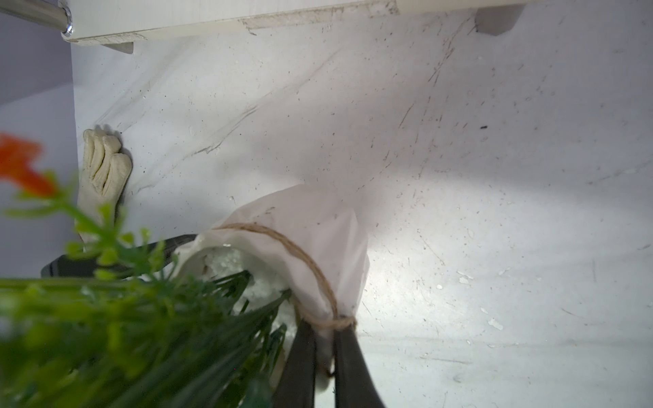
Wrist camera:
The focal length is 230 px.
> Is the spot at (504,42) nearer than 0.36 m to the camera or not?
yes
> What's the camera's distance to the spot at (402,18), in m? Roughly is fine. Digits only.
0.18
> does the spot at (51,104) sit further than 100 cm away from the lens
no
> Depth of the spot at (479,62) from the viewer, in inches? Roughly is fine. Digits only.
6
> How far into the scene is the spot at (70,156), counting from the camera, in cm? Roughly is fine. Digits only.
47
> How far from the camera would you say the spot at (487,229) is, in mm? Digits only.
171
